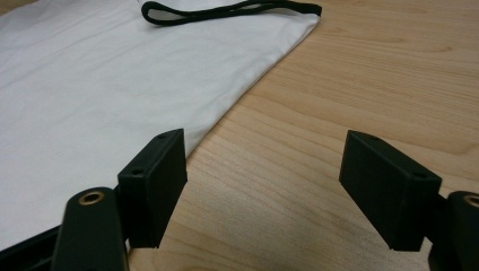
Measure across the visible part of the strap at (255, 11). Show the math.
Physical span: about 16.9 cm
Endpoints: (142, 13), (321, 11)
Apparent span = sqrt((321 - 142)^2 + (13 - 11)^2) = 179 px
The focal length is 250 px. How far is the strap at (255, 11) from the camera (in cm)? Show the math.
Depth = focal length * physical span / apparent span = 250 * 16.9 / 179 = 23.6 cm
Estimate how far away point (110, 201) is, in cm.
6.2
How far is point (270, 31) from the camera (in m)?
0.224
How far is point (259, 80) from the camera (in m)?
0.182
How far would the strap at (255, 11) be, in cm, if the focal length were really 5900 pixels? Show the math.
Depth = focal length * physical span / apparent span = 5900 * 16.9 / 179 = 557.0 cm
